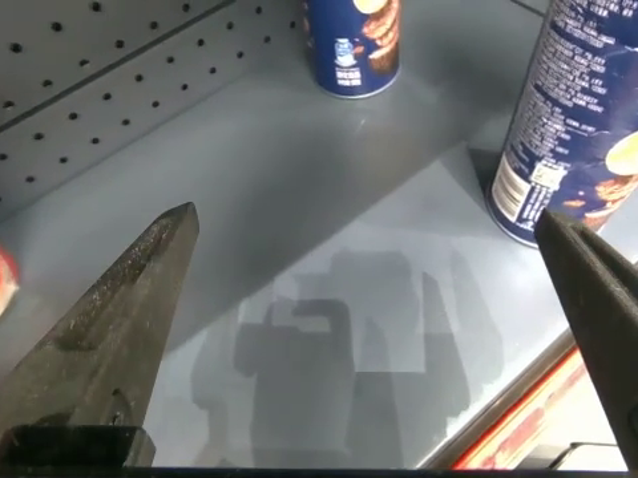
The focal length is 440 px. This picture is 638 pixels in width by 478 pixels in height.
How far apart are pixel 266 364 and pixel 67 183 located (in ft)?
0.645

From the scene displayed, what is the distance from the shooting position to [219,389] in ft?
0.714

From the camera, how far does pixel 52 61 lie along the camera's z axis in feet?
0.817

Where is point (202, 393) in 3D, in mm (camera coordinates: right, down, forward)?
(-58, 78, 218)

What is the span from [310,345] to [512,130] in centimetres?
14.4

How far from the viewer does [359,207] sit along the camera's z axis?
0.259m

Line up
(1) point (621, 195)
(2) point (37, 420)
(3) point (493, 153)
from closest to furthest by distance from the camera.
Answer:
1. (2) point (37, 420)
2. (1) point (621, 195)
3. (3) point (493, 153)

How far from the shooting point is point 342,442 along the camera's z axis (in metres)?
0.197

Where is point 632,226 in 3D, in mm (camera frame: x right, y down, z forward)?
(168, -7, 225)

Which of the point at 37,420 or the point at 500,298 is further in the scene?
the point at 500,298

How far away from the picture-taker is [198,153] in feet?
0.973

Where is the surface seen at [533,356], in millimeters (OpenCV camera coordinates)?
(103, 56, 203)

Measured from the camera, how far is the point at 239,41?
313 millimetres

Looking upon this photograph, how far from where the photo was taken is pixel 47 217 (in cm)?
29.0

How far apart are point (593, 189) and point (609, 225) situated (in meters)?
0.061

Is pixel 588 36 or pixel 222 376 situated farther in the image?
pixel 222 376

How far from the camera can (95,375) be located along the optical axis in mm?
76

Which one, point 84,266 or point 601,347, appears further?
point 84,266

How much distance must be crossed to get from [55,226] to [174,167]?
3.35 inches

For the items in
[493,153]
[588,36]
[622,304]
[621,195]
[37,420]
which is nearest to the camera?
[37,420]

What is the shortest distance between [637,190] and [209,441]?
26.4 cm

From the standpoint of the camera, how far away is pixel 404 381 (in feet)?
0.678

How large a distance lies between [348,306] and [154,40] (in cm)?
20.6
